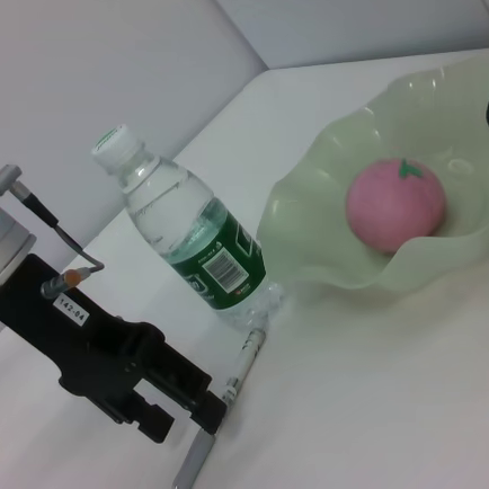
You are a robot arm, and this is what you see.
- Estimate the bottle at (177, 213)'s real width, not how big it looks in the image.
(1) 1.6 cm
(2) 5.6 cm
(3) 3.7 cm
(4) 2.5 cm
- 2
